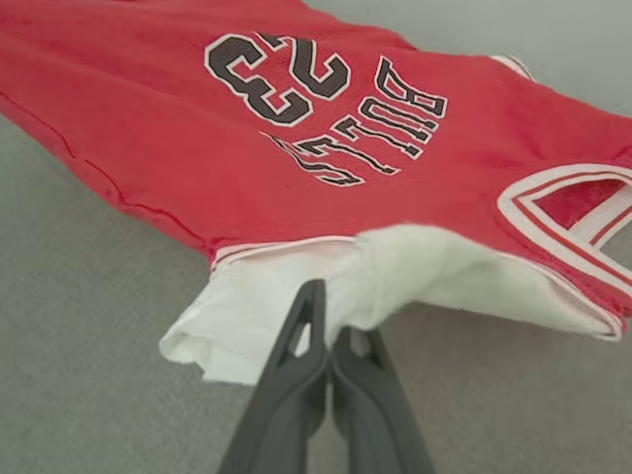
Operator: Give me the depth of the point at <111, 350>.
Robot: 286 mm
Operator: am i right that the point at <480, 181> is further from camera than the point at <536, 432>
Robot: yes
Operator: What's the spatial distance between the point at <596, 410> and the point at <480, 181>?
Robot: 143 mm
